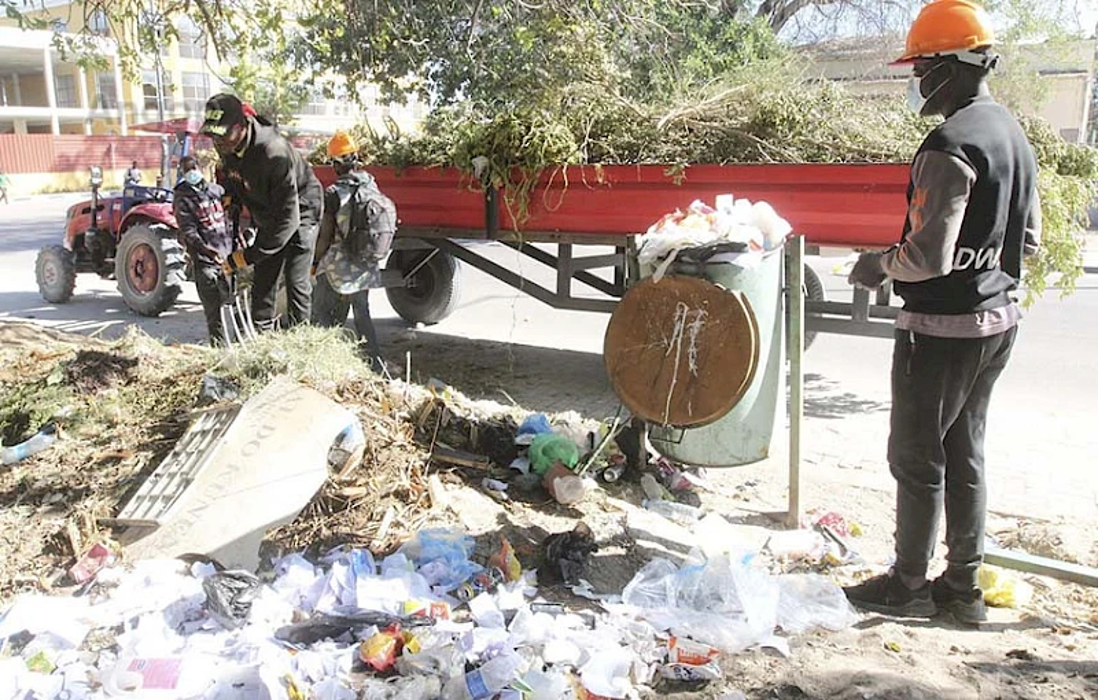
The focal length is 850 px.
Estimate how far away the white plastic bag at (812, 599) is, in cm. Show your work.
Opposite edges: (777, 616), (858, 616)
Physical size ≈ 29.5 cm
Size in pixels = 858 - 777 = 81 px
Distance = focal length · physical size / size in pixels = 850 · 29.5 / 81 = 309.6 cm
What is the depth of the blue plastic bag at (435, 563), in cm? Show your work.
Opposite edges: (421, 529), (468, 581)
Physical size ≈ 27.8 cm
Size in pixels = √((468 - 421)² + (581 - 529)²) = 70 px
Distance = focal length · physical size / size in pixels = 850 · 27.8 / 70 = 337.6 cm
